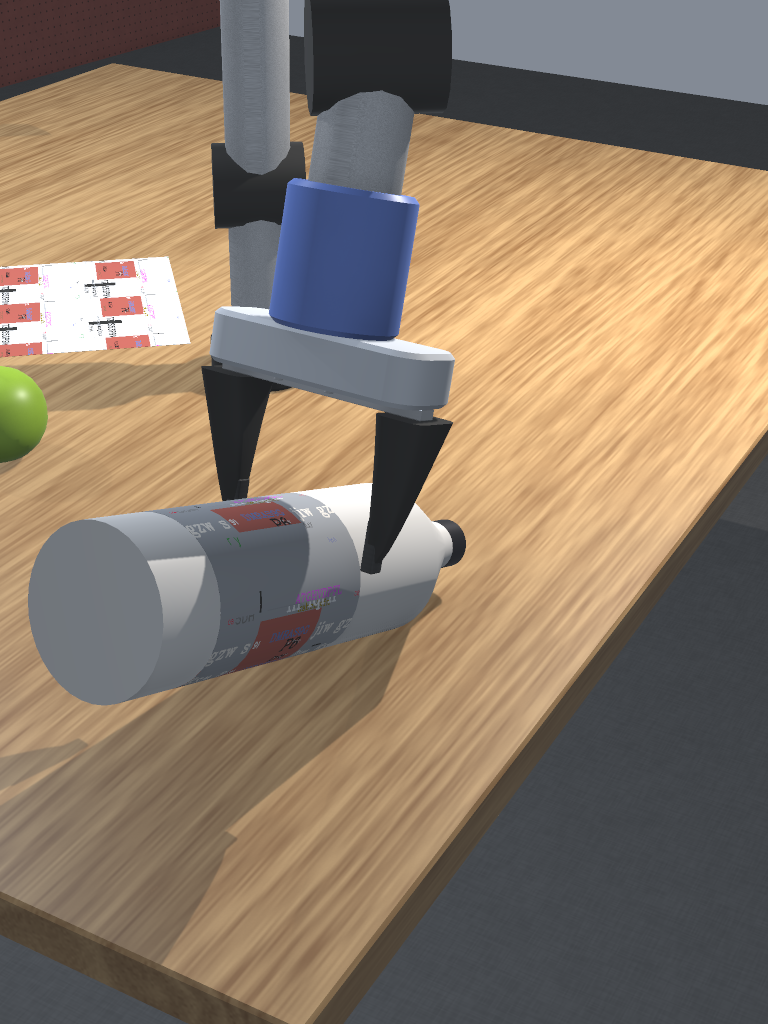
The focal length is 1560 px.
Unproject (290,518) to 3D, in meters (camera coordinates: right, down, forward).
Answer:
(-0.048, 0.003, 0.807)

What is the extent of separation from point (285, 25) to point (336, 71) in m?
0.365

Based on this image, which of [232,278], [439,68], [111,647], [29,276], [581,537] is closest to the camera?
[111,647]

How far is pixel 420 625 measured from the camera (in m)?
0.952

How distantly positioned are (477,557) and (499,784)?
8.77 inches

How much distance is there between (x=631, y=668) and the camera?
2.348 m

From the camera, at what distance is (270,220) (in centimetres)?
118.0

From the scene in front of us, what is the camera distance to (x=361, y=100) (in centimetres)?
77.9

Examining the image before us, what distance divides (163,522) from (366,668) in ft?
0.702

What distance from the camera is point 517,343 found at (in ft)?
4.347

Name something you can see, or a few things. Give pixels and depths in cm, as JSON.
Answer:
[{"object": "bottle", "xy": [222, 588], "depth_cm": 73.9}]

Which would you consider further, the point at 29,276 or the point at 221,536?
the point at 29,276

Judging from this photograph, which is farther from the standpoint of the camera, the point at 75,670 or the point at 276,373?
the point at 276,373

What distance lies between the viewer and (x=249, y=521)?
782mm

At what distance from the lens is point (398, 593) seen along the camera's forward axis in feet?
2.844

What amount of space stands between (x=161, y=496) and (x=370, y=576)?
0.292 meters

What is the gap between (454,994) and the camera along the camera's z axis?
1786mm

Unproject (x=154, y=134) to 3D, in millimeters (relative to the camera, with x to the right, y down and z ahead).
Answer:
(-272, -448, 1845)
